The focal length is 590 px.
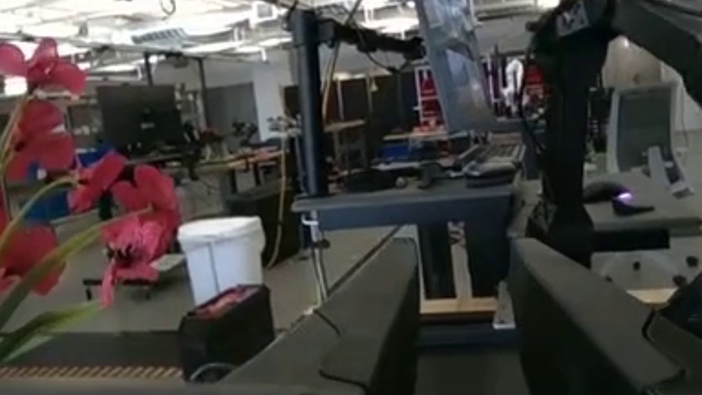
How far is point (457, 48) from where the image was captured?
1.373m

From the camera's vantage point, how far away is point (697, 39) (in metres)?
0.445

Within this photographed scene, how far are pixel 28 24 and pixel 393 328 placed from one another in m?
5.951

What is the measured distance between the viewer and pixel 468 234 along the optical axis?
1155 millimetres

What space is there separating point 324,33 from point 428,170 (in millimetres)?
366

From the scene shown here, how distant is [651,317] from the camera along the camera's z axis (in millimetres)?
71

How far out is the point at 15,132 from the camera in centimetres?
24.8

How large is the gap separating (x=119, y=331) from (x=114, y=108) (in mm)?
1474

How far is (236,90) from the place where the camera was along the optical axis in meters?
5.266

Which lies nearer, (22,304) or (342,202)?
(22,304)

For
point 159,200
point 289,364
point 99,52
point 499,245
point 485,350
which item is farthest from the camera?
point 99,52

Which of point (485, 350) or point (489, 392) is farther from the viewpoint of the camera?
point (485, 350)

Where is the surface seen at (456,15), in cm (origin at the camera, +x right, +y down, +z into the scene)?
(26.6, -45.9, 144.9)

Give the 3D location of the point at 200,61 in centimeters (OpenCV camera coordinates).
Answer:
(-127.1, -116.8, 513.5)

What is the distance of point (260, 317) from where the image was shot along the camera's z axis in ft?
9.399

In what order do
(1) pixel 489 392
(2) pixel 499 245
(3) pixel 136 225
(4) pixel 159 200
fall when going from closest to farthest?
(3) pixel 136 225
(4) pixel 159 200
(1) pixel 489 392
(2) pixel 499 245

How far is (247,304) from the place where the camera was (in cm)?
277.7

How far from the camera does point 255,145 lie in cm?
529.0

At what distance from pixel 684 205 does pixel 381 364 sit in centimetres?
123.1

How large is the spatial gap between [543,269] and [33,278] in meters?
0.233

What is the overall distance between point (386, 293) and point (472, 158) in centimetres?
127.5

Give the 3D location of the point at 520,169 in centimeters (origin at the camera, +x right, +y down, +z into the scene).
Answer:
(34.8, -5.8, 118.5)

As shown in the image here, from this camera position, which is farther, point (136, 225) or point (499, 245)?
point (499, 245)
